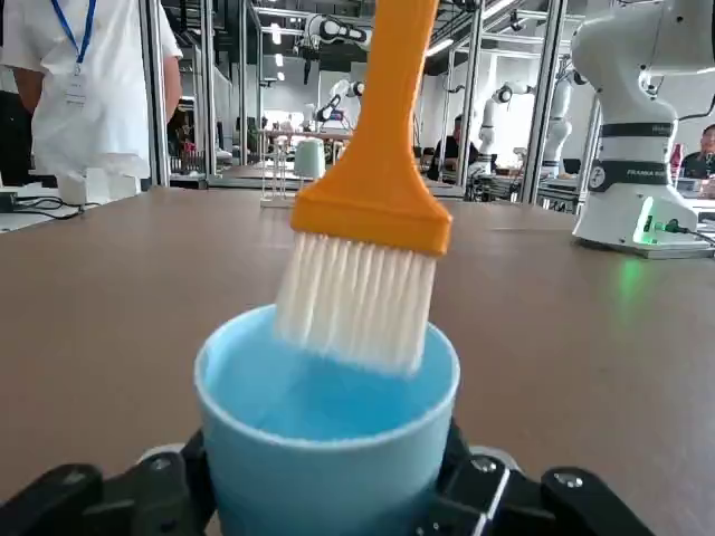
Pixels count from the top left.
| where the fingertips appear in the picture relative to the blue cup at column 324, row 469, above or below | above |
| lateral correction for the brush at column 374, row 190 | 0.5 inches right |
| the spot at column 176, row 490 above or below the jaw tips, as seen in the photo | below |
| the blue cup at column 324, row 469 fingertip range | 2.7 inches |
